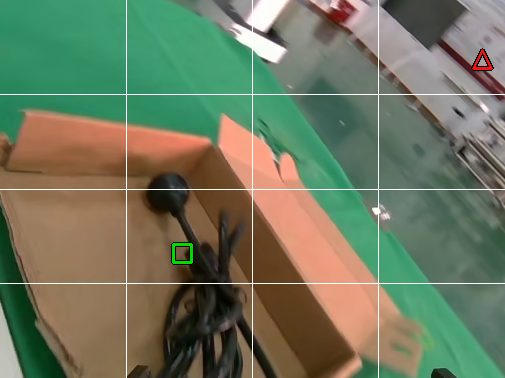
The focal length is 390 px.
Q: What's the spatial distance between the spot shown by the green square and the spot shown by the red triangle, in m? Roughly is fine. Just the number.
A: 7.0
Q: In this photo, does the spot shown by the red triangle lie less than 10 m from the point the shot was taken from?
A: yep
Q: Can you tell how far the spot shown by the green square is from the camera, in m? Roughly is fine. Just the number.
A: 0.3
